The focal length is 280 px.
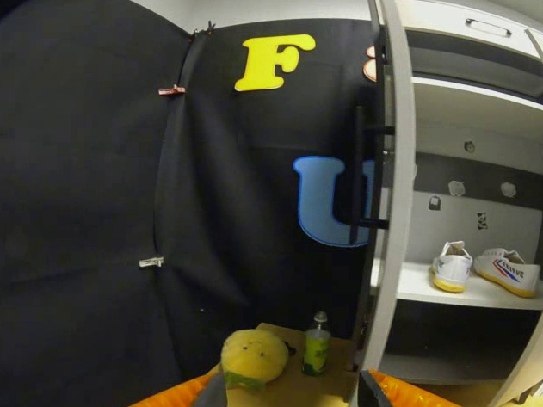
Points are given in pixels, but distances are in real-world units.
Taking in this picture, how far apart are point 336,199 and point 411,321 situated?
46.3 centimetres

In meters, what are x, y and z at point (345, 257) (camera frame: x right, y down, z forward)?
(0.230, 0.188, 0.814)

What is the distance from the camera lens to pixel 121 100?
0.73 meters

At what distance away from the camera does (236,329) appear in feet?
2.87

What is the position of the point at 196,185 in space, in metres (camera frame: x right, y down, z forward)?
(-0.259, -0.077, 0.932)

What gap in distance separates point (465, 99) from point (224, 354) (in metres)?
0.82

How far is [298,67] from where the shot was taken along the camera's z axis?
887 mm

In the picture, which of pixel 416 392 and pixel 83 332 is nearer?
pixel 416 392

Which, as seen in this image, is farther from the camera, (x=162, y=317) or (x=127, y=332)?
(x=162, y=317)

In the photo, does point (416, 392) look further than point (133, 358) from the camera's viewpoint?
No

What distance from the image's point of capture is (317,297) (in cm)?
84.1

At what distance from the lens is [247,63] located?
3.065 ft

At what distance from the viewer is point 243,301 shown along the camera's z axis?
0.88m

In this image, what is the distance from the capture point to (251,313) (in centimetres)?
86.8

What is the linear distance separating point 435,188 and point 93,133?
963 mm

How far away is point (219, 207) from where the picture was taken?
0.90m

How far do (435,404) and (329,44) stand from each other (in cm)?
111.6
